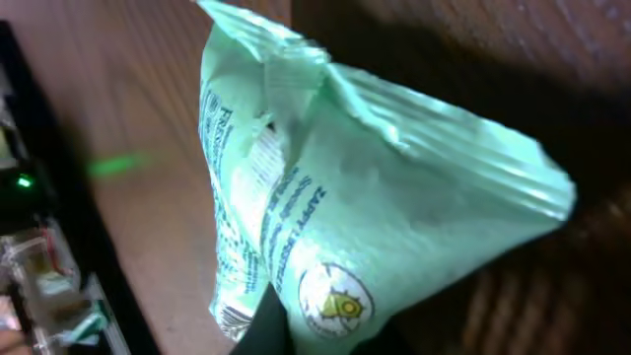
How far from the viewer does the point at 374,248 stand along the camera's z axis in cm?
6.1

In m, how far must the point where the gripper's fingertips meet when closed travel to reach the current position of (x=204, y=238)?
0.082

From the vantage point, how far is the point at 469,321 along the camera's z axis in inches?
3.03

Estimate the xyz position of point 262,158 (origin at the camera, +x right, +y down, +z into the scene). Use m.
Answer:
(-0.012, -0.004, 0.077)

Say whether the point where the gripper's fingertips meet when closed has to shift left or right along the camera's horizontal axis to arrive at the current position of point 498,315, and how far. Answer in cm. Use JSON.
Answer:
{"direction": "right", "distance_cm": 4.2}

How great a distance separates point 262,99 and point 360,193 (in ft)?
0.118

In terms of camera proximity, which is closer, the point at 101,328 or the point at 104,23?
the point at 104,23

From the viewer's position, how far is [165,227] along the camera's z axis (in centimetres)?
18.8

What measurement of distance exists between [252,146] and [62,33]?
23.6 centimetres

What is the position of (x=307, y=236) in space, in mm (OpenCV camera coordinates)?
(-1, 13, 67)

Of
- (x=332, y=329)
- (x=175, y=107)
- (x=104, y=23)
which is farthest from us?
(x=104, y=23)

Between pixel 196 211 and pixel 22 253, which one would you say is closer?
pixel 196 211

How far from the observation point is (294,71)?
7.8 cm

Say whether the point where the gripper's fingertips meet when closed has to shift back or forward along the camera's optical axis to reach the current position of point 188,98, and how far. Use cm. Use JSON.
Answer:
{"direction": "forward", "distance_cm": 4.0}

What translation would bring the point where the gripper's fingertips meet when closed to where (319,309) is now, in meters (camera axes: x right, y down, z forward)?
(0.002, -0.009, -0.032)

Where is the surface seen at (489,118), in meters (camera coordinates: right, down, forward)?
(0.035, -0.011, 0.063)

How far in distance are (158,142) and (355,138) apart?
0.132 meters

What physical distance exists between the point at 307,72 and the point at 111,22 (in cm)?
14.8

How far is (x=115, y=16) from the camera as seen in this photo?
0.529 ft

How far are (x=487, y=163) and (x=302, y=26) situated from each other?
6.1 centimetres

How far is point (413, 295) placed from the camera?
0.199 ft

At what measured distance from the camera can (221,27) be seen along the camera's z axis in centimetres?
9.5

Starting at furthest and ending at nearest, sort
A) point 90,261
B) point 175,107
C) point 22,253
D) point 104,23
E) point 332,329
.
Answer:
point 22,253, point 90,261, point 104,23, point 175,107, point 332,329

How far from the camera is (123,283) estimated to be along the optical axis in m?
0.279

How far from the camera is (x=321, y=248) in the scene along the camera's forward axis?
0.065m

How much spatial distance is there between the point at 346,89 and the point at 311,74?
0.011 m
